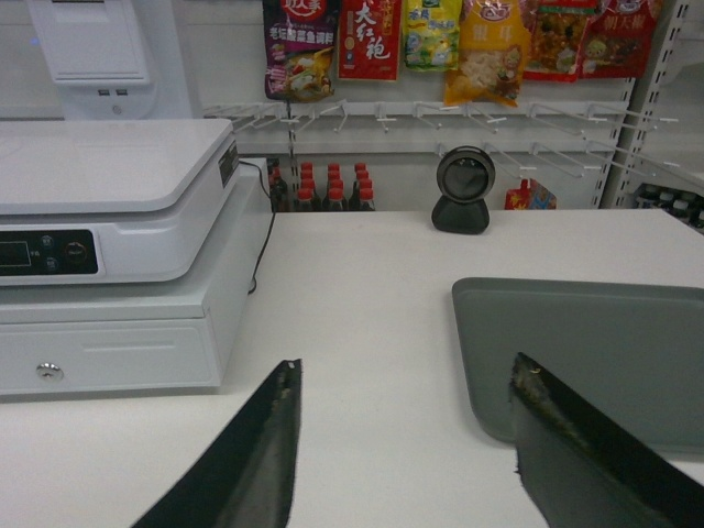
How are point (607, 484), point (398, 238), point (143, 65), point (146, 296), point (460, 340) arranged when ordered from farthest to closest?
1. point (398, 238)
2. point (143, 65)
3. point (460, 340)
4. point (146, 296)
5. point (607, 484)

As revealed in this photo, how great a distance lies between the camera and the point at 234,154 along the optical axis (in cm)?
55.9

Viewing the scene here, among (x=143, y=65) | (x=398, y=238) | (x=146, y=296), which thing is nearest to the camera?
(x=146, y=296)

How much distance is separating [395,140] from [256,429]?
113.3 centimetres

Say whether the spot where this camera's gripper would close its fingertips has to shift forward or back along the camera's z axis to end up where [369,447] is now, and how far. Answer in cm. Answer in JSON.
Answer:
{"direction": "forward", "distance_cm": 27.0}

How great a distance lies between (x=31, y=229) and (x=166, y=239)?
0.09 meters

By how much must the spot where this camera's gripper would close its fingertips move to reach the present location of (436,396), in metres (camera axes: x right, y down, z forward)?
(0.061, 0.092, 0.318)

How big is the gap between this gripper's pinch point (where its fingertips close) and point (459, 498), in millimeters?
280

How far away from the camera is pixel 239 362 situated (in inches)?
17.92

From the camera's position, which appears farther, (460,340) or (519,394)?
(460,340)

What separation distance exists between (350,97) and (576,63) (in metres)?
0.54

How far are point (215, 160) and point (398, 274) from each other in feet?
0.91

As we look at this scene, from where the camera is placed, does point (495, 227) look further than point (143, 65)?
Yes

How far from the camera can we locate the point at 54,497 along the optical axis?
1.081ft

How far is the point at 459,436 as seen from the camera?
379mm

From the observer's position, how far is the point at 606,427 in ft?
0.25

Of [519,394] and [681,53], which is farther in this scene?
[681,53]

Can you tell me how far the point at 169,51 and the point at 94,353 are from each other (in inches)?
16.46

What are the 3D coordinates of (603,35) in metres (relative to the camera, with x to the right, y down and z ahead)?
(0.551, -0.548, 1.011)

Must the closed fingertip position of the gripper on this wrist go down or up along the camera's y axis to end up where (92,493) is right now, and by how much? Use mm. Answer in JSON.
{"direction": "down", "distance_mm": 142}

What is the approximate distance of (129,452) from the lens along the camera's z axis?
36.1 cm

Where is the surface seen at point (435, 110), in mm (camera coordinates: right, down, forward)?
(180, -407, 1099)

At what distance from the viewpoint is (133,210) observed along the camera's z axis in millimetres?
335

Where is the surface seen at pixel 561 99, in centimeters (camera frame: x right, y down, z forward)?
(50.0, -44.1, 111.2)

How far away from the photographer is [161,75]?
0.59m

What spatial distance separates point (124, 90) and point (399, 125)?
0.69 meters

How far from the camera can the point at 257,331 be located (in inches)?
19.64
